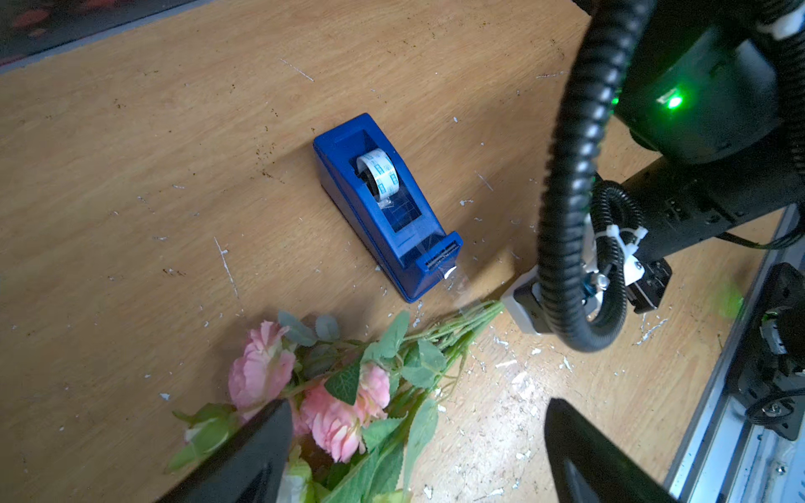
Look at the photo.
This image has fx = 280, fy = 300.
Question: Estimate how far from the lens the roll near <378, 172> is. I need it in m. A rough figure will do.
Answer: Maybe 0.23 m.

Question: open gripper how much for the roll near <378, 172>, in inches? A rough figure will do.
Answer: About 1 in across.

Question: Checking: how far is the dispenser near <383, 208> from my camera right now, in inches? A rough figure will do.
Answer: Its depth is about 9 in.

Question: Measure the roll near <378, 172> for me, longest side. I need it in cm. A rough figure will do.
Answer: It's 4 cm long.

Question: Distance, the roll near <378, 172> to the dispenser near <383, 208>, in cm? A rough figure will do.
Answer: I'd say 3 cm.

